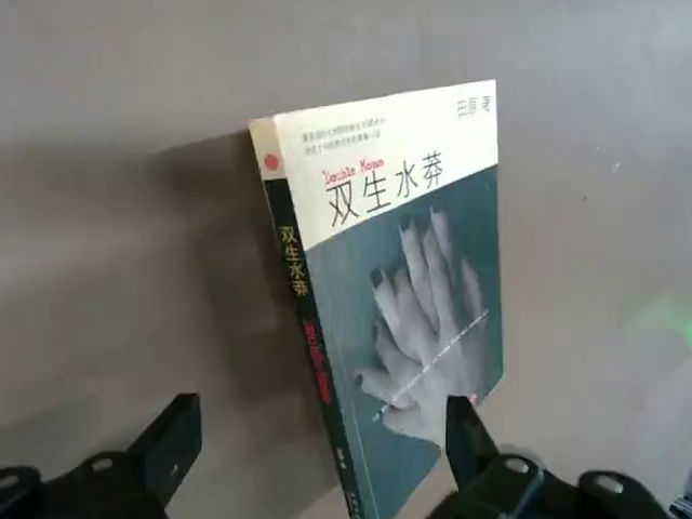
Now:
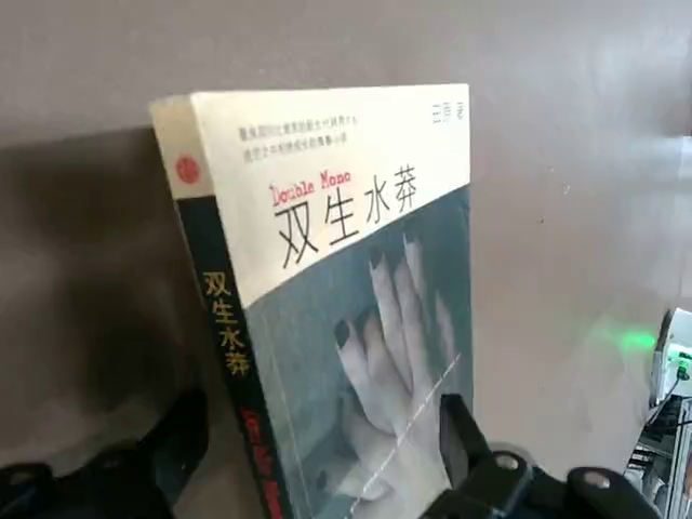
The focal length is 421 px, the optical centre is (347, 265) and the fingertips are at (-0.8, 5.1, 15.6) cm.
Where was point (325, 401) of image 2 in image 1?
[362, 323]
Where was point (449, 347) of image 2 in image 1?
[475, 303]
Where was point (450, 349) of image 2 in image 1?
[477, 305]
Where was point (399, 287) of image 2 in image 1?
[426, 247]
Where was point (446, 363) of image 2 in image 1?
[472, 316]
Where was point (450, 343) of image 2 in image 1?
[477, 299]
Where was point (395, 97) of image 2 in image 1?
[422, 99]
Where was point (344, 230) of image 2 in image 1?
[378, 202]
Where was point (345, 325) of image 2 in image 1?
[379, 272]
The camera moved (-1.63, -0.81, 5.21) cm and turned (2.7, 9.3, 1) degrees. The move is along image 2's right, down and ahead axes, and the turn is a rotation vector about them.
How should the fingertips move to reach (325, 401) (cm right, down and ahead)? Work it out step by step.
Same point in image 1: (362, 323)
Lens distortion: small
Corrected for the turn = (362, 323) rotated by (-2.7, -9.3, -1) degrees = (294, 344)
Disparity in y = 344 - 401 = -57 px
Pixels from centre = 344 - 265 = 79 px
Depth = (focal length * move down - pixels from centre * move ahead) / disparity = (421 * (-0.81) - 79 * 5.21) / (-57) = (-341.01 - 411.59) / (-57) = -752.6 / (-57) = 13.2 cm
Right of the camera = (x - centre x) * depth / focal length = (325 - 347) * 13.2 / 421 = -0.7 cm
Down from the camera = (y - centre y) * depth / focal length = (401 - 265) * 13.2 / 421 = 4.3 cm
Offset = (right, down, depth) - fingertips = (-0.7, 4.3, 13.2) - (-0.8, 5.1, 15.6) = (0.1, -0.8, -2.4) cm
Between the fingers? maybe
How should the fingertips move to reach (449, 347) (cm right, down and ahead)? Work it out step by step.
Same point in image 1: (475, 303)
Lens distortion: small
Corrected for the turn = (475, 303) rotated by (-2.7, -9.3, -1) degrees = (404, 320)
Disparity in x = 404 - 449 = -45 px
Pixels from centre = 404 - 347 = 57 px
Depth = (focal length * move right - pixels from centre * move ahead) / disparity = (421 * (-1.63) - 57 * 5.21) / (-45) = (-686.23 - 296.97) / (-45) = -983.2 / (-45) = 21.8 cm
Right of the camera = (x - centre x) * depth / focal length = (449 - 347) * 21.8 / 421 = 5.3 cm
Down from the camera = (y - centre y) * depth / focal length = (347 - 265) * 21.8 / 421 = 4.2 cm
Offset = (right, down, depth) - fingertips = (5.3, 4.2, 21.8) - (-0.8, 5.1, 15.6) = (6.1, -0.9, 6.2) cm
Between the fingers? no
